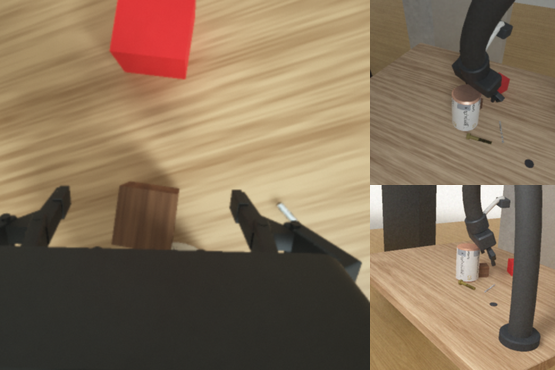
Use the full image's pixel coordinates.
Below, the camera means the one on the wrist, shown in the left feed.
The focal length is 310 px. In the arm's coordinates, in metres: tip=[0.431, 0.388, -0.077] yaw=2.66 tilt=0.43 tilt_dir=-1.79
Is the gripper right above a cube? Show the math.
Cube: pixel (146, 215)
Where the gripper would land: (154, 192)
Offset right in the picture ~ -0.006 m
Offset up in the picture ~ -0.015 m
Picture right, in the arm's axes = (cos(yaw), sin(yaw)) = (cos(2.66), sin(2.66)) = (-0.886, 0.463)
Picture up, in the arm's axes = (-sin(yaw), cos(yaw)) = (-0.463, -0.886)
Move = offset right * picture right + offset up * picture up = -0.006 * (-0.886, 0.463) + (-0.015) * (-0.463, -0.886) = (0.012, 0.011) m
Target = tip + move = (0.431, 0.388) + (0.012, 0.011) = (0.443, 0.399) m
Distance to move = sqrt(0.012**2 + 0.011**2) = 0.016 m
Lined up (within 0.02 m)? 0.016 < 0.02, so yes
